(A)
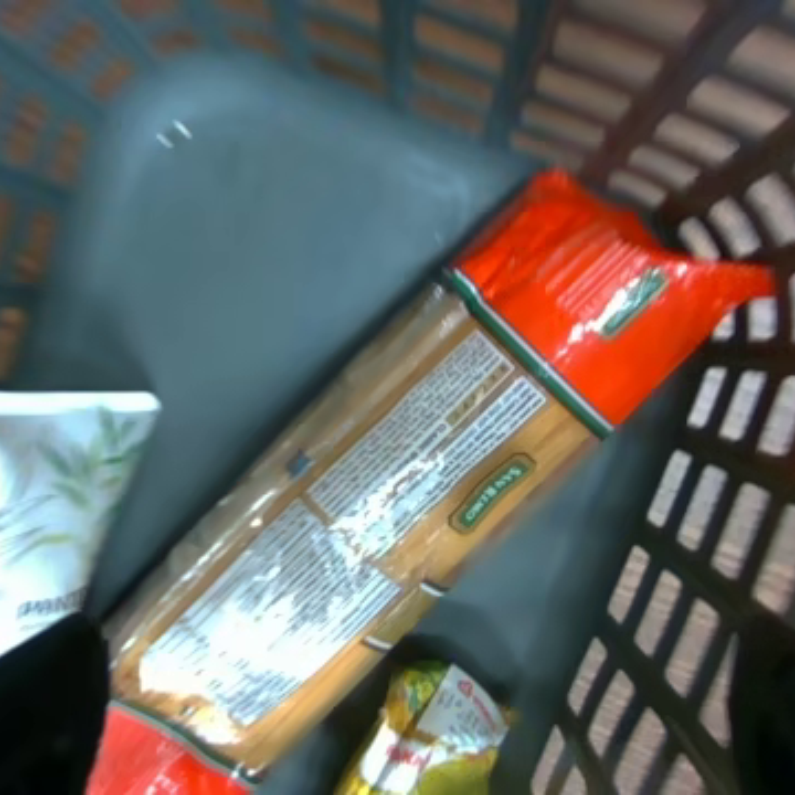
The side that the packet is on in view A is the right.
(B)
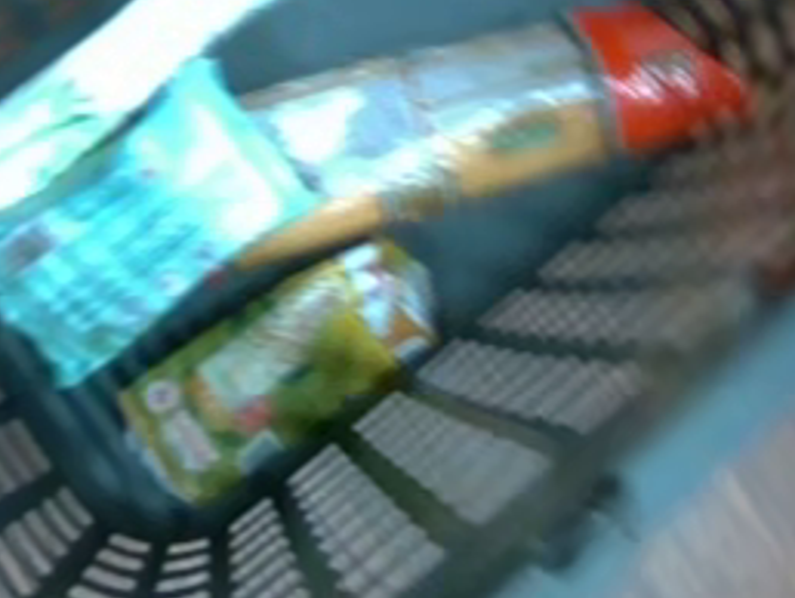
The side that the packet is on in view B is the left.
